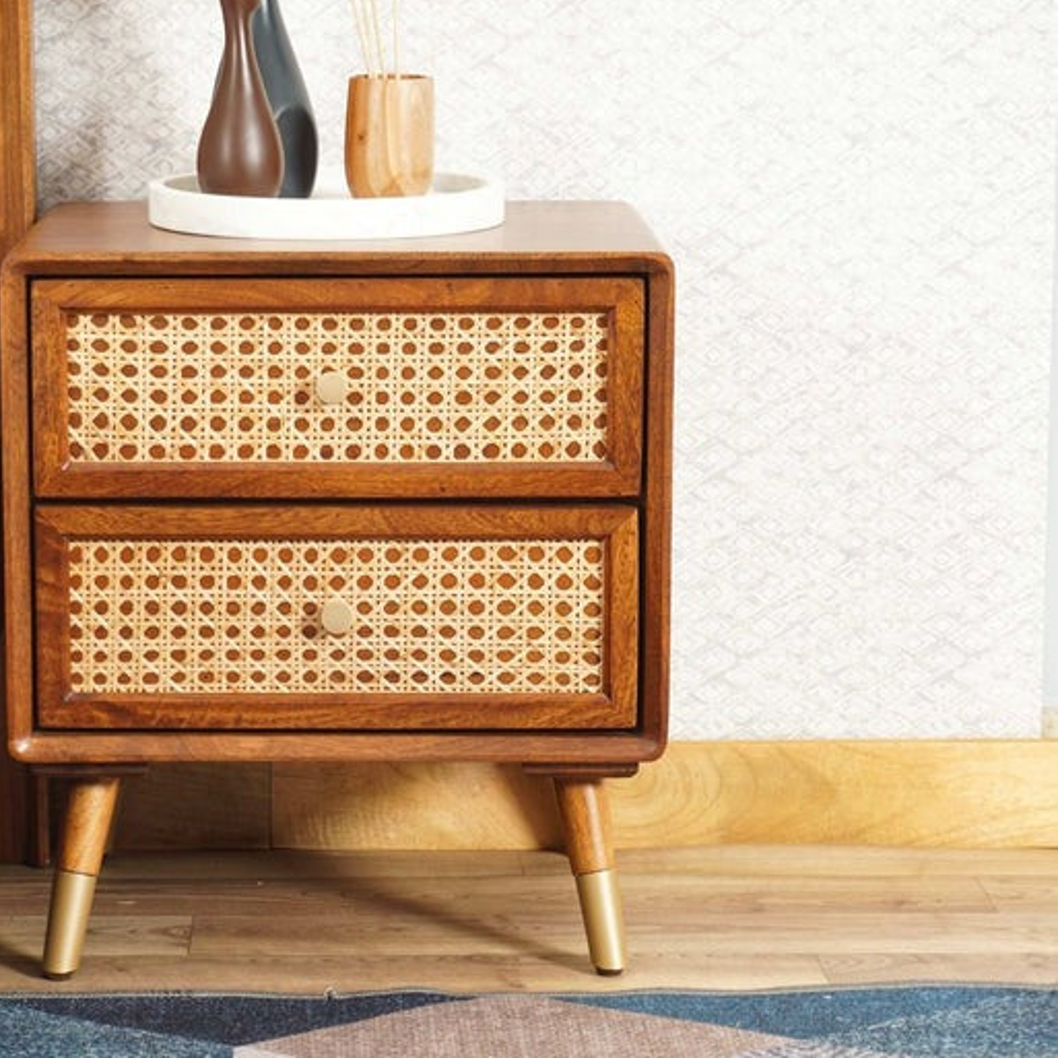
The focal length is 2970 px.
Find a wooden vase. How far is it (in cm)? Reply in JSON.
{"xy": [240, 110], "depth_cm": 229.7}
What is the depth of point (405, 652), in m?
2.262
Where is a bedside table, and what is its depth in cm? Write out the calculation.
Location: (335, 512)
Opposite edges: (7, 518), (669, 500)
Span in the image = √((669 − 7)² + (518 − 500)²) = 662 px
Physical span ≈ 49.8 cm
Depth = focal length × physical span ÷ span in the image = 2970 × 49.8 ÷ 662 = 223.4 cm
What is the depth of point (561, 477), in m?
2.223
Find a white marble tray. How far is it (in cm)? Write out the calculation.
Location: (328, 213)
Opposite edges: (147, 209), (506, 213)
Span in the image = √((506 − 147)² + (213 − 209)²) = 359 px
Physical span ≈ 27.3 cm
Depth = focal length × physical span ÷ span in the image = 2970 × 27.3 ÷ 359 = 225.9 cm
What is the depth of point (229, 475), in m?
2.223
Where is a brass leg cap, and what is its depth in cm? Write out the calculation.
Location: (603, 922)
Opposite edges: (594, 871), (613, 976)
Span in the image = √((613 − 594)² + (976 − 871)²) = 107 px
Physical span ≈ 8.3 cm
Depth = focal length × physical span ÷ span in the image = 2970 × 8.3 ÷ 107 = 230.4 cm
